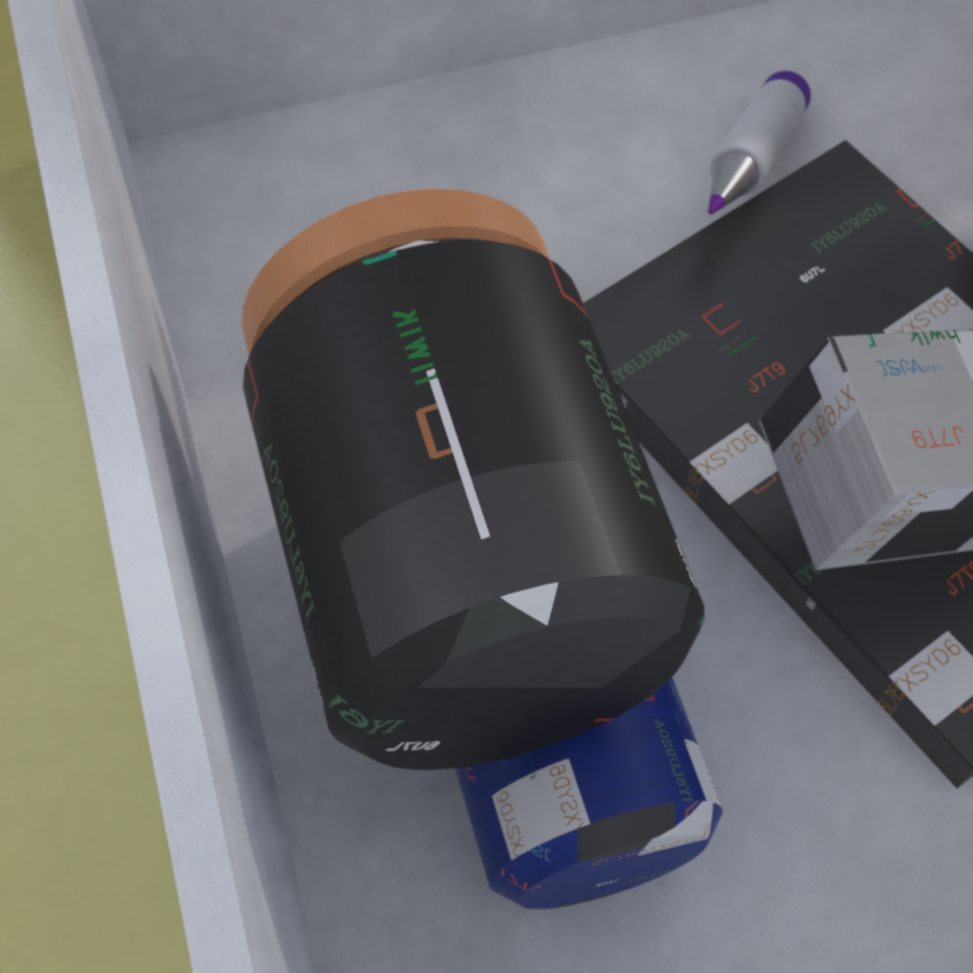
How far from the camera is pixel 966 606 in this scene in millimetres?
414

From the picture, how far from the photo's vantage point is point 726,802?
0.40m

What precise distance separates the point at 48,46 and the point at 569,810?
0.20m

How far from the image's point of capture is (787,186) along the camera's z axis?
487 mm

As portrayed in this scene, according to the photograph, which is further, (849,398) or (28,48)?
(849,398)

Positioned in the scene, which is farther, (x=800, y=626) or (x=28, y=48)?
(x=800, y=626)

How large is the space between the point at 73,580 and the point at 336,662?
0.17 metres

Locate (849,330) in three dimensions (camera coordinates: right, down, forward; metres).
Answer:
(0.114, -0.049, 0.459)

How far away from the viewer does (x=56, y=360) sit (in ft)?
1.56

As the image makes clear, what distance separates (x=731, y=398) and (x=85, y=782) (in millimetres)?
220

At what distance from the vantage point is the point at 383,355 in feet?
1.00

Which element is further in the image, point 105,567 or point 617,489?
point 105,567

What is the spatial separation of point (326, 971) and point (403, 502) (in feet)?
0.51

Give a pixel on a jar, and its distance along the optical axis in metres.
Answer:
[457,486], 0.288 metres

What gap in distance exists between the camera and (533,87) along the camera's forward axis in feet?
1.74

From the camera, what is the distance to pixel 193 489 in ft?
1.24

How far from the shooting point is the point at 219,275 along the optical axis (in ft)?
1.60

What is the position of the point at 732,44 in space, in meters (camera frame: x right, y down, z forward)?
(0.090, -0.163, 0.539)
